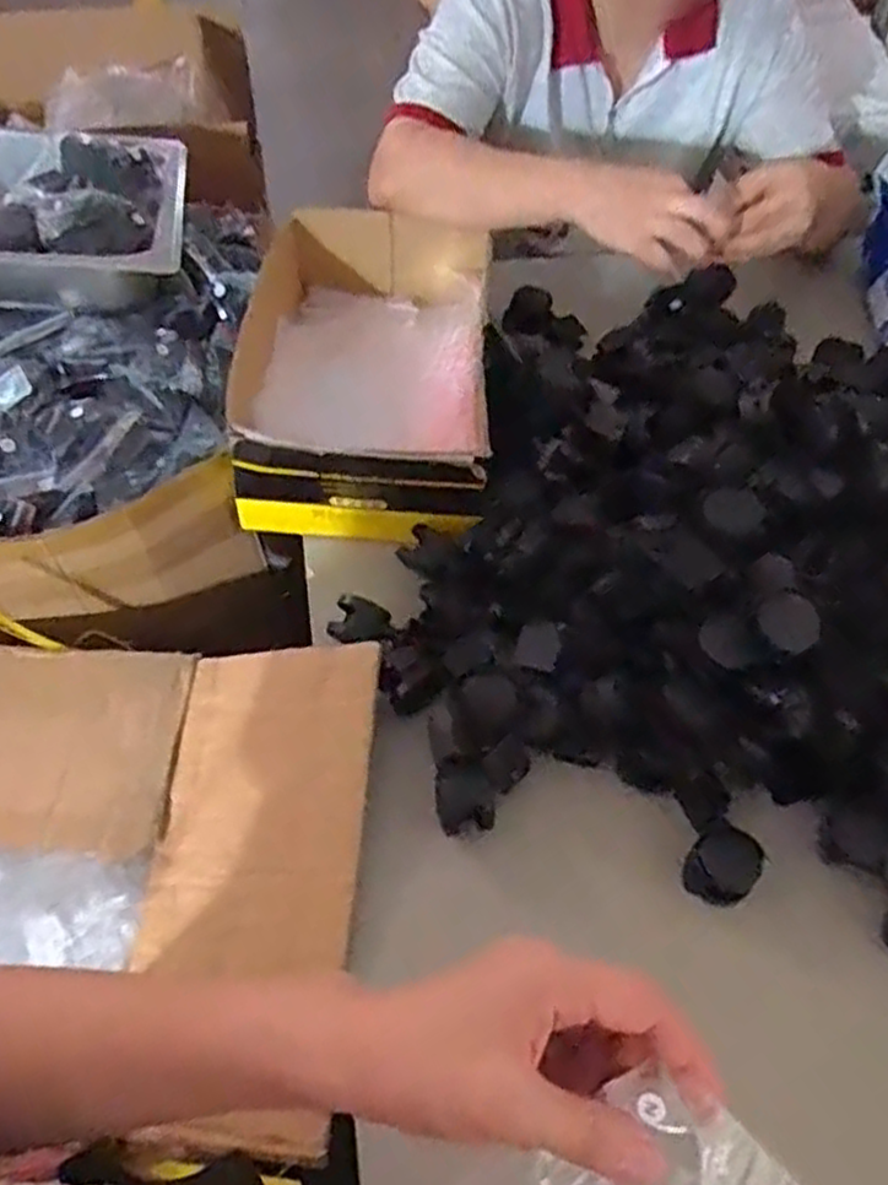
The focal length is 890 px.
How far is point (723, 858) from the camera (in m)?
0.557
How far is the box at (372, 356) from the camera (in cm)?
82.7
